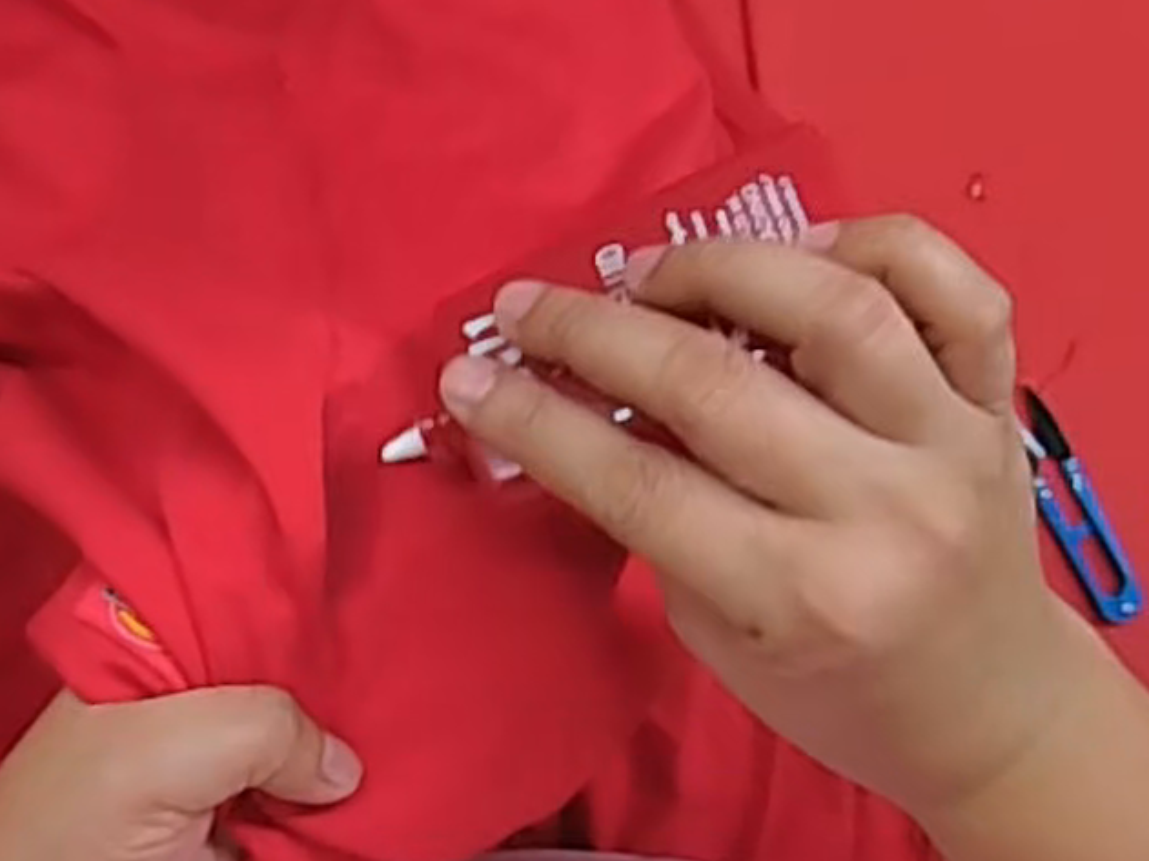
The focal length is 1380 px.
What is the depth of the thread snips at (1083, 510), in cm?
58.1
